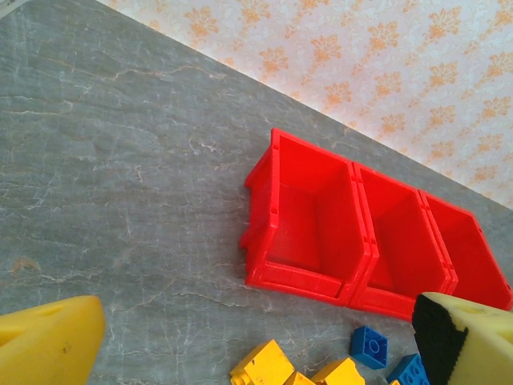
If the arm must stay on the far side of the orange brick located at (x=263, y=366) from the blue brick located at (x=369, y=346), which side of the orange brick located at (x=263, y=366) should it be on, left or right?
left

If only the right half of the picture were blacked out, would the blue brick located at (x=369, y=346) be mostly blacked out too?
yes

